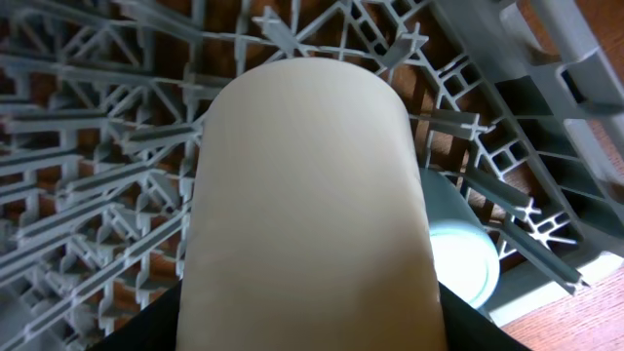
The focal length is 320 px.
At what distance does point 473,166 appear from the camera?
23.9 cm

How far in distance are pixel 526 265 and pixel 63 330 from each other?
1.456ft

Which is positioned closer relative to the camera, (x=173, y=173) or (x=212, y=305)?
(x=212, y=305)

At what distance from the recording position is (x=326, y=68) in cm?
8.2

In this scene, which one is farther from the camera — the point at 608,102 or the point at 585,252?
the point at 585,252

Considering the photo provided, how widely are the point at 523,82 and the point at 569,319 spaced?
8.31 inches

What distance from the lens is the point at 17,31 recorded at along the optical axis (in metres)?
0.259

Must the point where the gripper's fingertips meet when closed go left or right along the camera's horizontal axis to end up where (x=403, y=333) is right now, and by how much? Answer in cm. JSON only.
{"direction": "right", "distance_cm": 1.8}

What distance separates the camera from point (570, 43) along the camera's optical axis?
15.5cm

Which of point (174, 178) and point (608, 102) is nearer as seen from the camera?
point (608, 102)

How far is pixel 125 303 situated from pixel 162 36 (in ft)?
0.832

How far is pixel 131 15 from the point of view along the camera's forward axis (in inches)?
9.82

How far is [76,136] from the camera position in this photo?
279 millimetres

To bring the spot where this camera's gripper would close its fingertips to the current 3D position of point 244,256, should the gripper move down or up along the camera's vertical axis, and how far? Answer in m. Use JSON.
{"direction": "up", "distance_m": 0.019}

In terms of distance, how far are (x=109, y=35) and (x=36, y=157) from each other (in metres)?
0.126

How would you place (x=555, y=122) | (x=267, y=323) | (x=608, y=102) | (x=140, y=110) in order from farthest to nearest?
(x=140, y=110)
(x=555, y=122)
(x=608, y=102)
(x=267, y=323)

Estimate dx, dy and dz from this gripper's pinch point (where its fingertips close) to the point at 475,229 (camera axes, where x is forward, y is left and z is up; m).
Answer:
(0.066, -0.085, 0.007)

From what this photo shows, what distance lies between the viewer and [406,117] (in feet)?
0.313

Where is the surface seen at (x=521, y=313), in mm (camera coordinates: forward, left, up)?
(251, -170, -111)

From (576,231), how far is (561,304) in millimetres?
73

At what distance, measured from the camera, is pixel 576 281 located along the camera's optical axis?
0.169m

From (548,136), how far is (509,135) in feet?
0.078

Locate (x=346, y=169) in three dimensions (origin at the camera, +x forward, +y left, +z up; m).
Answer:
(0.070, -0.008, 0.001)

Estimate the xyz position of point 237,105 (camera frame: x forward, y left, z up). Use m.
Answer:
(0.080, 0.018, 0.017)

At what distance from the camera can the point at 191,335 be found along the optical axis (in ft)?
0.204

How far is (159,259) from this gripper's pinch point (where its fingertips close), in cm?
24.8

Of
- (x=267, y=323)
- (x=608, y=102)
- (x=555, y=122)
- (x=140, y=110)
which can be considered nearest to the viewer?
(x=267, y=323)
